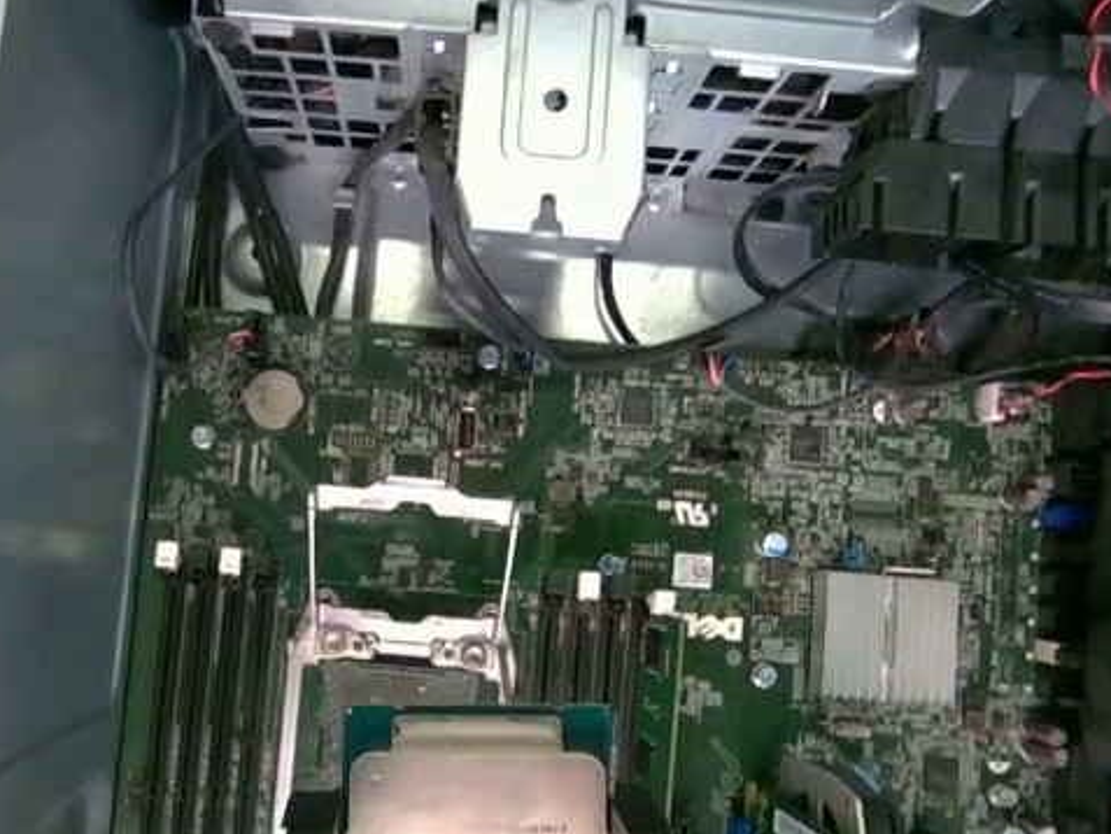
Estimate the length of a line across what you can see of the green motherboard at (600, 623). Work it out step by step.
Actual size ≈ 30.1 cm
Endpoints: (135, 616), (1032, 631)
Apparent size = √((1032 - 135)² + (631 - 616)²) = 897 px
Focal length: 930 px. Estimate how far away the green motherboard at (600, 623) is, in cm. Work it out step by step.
Depth = focal length · actual size / apparent size = 930 · 30.1 / 897 = 31.2 cm
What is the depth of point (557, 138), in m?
0.237
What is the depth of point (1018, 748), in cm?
30.5
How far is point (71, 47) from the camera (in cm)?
22.1
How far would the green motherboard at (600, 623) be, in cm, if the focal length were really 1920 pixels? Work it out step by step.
Depth = focal length · actual size / apparent size = 1920 · 30.1 / 897 = 64.4 cm
